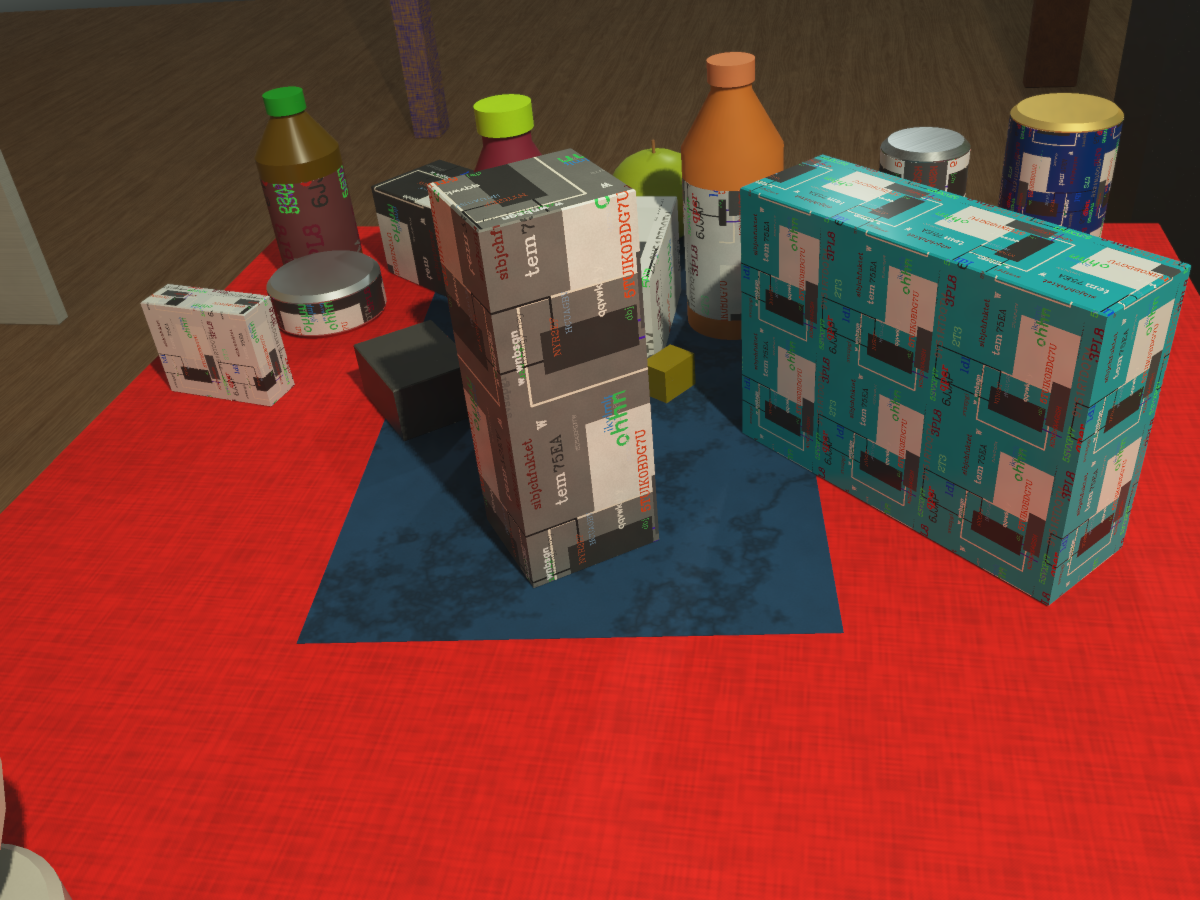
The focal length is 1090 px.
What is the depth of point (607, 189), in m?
0.475
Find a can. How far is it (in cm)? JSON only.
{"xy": [1061, 159], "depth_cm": 74.8}
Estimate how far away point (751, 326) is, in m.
0.612
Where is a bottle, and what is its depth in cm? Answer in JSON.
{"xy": [711, 190], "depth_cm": 69.8}
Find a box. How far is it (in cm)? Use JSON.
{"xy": [552, 356], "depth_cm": 49.6}
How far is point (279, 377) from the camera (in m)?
0.737
